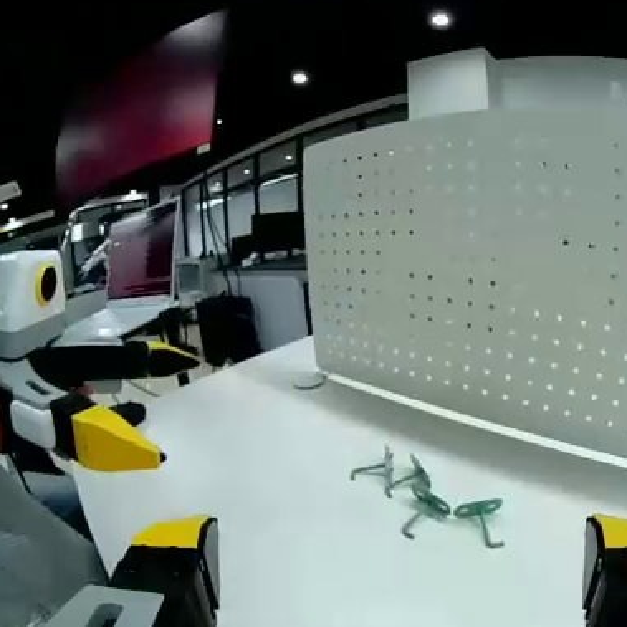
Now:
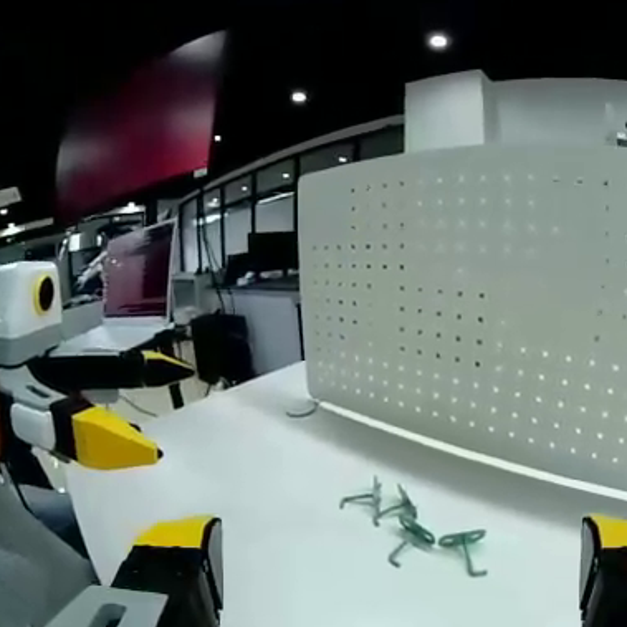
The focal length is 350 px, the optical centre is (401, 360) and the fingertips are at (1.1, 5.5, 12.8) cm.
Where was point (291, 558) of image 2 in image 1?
[300, 533]
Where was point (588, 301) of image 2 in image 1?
[601, 265]
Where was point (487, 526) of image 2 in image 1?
[503, 495]
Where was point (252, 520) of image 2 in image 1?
[260, 497]
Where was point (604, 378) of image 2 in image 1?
[620, 343]
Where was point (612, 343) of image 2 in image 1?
out of view
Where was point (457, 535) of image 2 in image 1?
[473, 504]
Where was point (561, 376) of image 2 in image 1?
[576, 341]
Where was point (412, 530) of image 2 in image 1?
[426, 500]
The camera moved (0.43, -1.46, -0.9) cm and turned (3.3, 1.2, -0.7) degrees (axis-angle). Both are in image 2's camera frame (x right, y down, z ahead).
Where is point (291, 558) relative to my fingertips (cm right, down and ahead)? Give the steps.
Same point in image 1: (300, 533)
Lens distortion: too large to triangulate
Depth by eye ≈ 26.9 cm
Right of the camera ≈ -9.9 cm
Down from the camera ≈ 18.0 cm
From the fingertips = (right, down, depth) - fingertips = (-9.9, 18.0, 26.9) - (1.1, 5.5, 12.8) = (-11.0, 12.5, 14.1) cm
Between the fingers? no
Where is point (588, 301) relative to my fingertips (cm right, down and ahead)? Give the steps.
Same point in image 1: (601, 265)
Lens distortion: too large to triangulate
Depth by eye ≈ 30.2 cm
Right of the camera ≈ 18.2 cm
Down from the camera ≈ -5.6 cm
From the fingertips = (right, down, depth) - fingertips = (18.2, -5.6, 30.2) - (1.1, 5.5, 12.8) = (17.1, -11.1, 17.4) cm
Between the fingers? no
